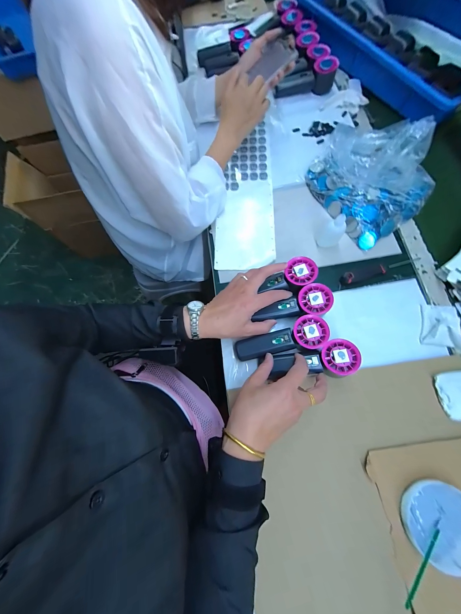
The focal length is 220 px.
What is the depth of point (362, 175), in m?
0.422
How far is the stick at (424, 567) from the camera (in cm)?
29.1
